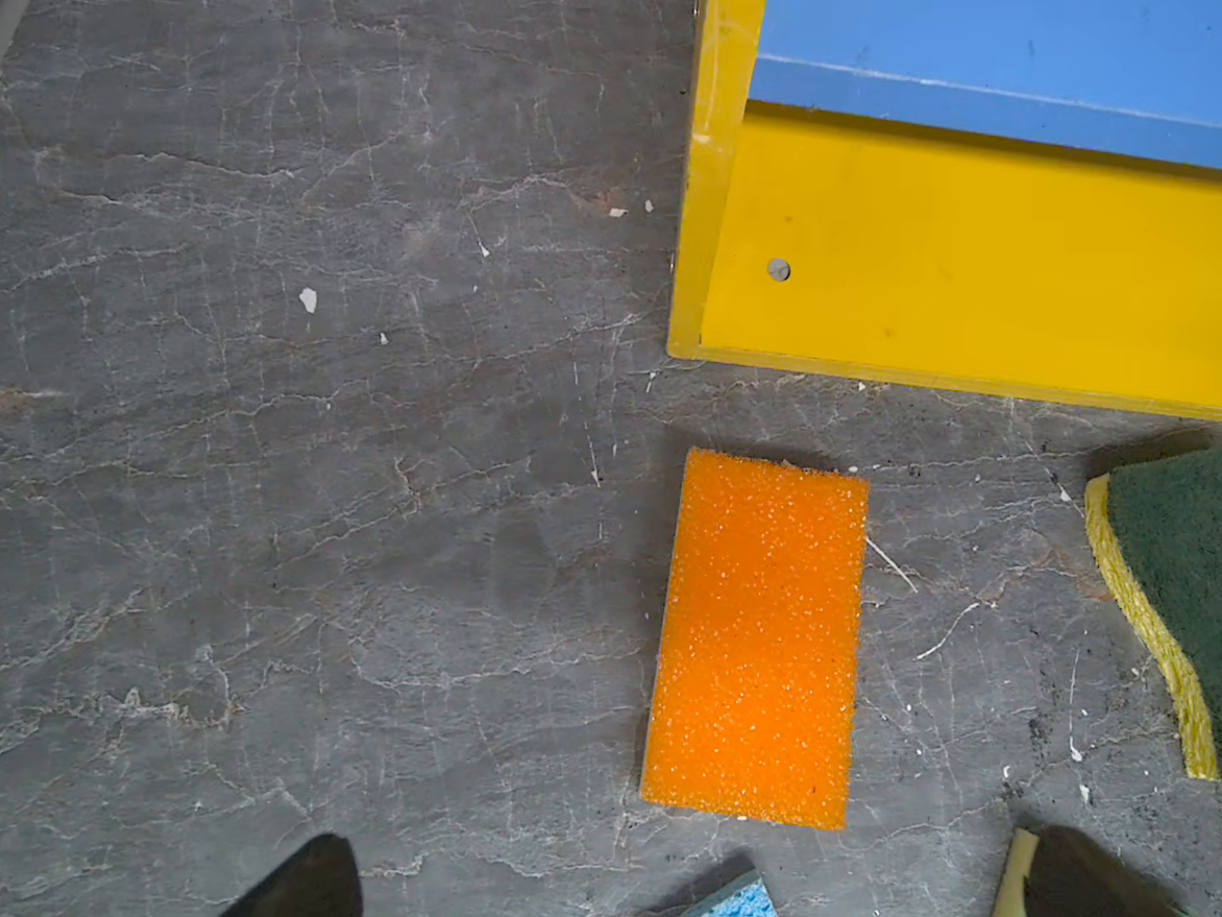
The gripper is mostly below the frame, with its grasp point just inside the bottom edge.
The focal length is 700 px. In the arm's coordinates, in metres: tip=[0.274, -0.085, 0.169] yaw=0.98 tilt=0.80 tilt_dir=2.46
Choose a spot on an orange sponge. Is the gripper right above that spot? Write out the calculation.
Orange sponge: pixel (752, 634)
Where the gripper would land: (655, 799)
Gap right in the image ~ 0.032 m
Gap up in the image ~ 0.049 m
Image right, in the arm's axes = (cos(yaw), sin(yaw)) = (cos(0.98), sin(0.98)) = (0.557, 0.830)
Image up, in the arm's axes = (-sin(yaw), cos(yaw)) = (-0.830, 0.557)
Move = gap right * image right + gap up * image up = 0.032 * (0.557, 0.830) + 0.049 * (-0.830, 0.557) = (-0.023, 0.054) m
New position = tip + move = (0.274, -0.085) + (-0.023, 0.054) = (0.251, -0.031) m
Length of the move = sqrt((-0.023)**2 + 0.054**2) = 0.059 m
Lined up (within 0.02 m)? 0.059 >= 0.02, so no
